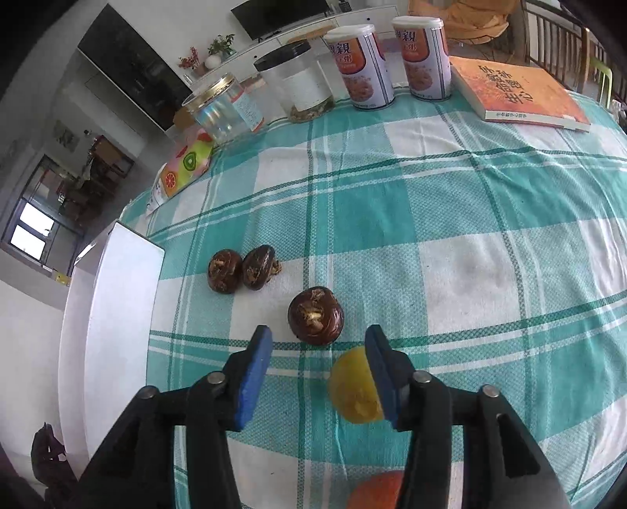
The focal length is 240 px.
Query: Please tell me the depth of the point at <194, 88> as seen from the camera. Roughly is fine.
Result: 76 in
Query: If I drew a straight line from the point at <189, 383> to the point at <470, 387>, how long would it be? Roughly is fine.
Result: 10 in
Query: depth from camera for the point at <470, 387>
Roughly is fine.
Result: 5 in
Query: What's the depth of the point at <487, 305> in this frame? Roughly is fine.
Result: 6 in
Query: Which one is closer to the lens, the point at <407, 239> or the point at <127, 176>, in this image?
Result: the point at <407, 239>
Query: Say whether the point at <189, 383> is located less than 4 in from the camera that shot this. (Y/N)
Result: N
